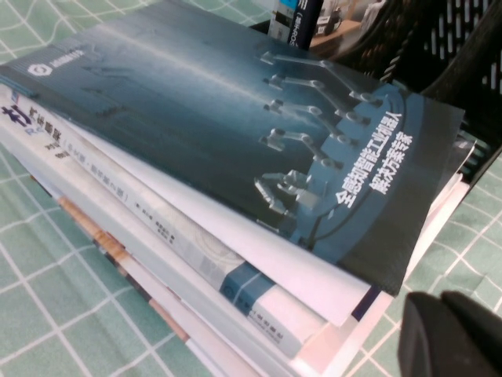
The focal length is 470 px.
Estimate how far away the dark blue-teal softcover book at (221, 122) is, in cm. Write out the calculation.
True size ≈ 28.7 cm
Edge pixels: (38, 51), (429, 203)
Size in the image = √((429 - 38)² + (203 - 51)²) = 420 px
Distance = focal length · true size / size in the image = 470 · 28.7 / 420 = 32.1 cm
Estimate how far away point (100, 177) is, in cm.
29.0
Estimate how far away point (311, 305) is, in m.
0.24
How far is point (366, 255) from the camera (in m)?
0.27
